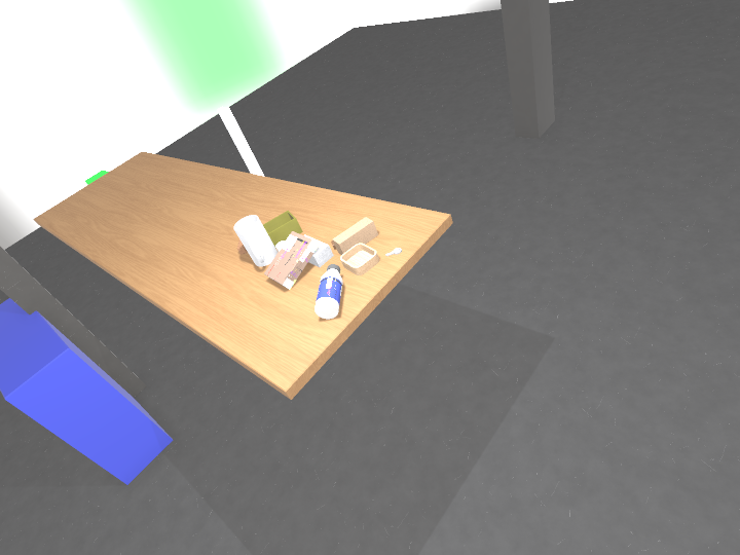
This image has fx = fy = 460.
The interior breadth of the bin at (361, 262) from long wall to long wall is 0.058 meters.
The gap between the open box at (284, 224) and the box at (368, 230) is 0.171 meters.
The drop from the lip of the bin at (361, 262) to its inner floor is 0.019 meters.
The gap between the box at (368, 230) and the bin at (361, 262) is 0.010 meters.
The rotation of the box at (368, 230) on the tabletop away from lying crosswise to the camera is 35 degrees.
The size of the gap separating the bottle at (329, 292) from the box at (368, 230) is 0.062 meters.
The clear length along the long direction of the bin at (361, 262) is 0.066 meters.
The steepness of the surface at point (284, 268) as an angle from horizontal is 21 degrees.
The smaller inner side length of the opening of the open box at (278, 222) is 0.051 meters.
